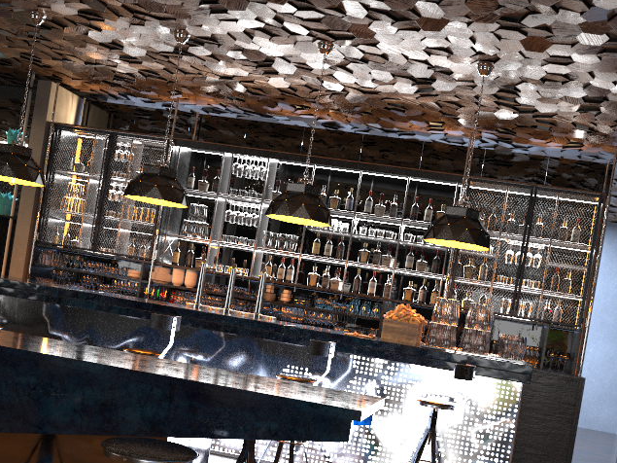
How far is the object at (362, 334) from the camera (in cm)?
713.9
